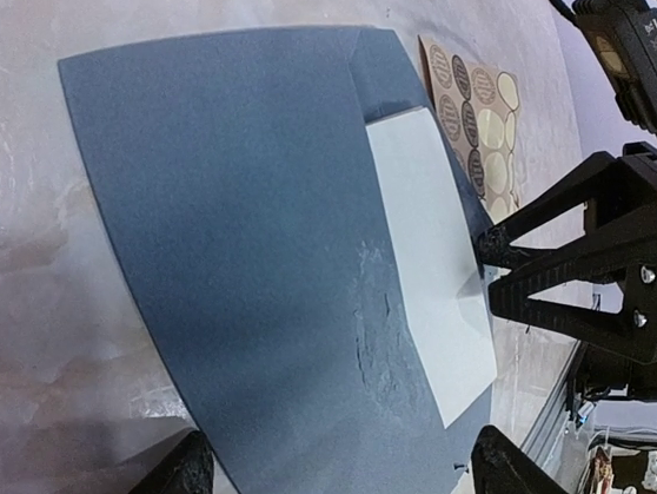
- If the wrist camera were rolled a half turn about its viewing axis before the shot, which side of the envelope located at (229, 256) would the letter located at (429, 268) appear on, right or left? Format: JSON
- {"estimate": "left"}
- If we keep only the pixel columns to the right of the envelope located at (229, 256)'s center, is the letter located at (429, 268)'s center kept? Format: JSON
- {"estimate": "yes"}
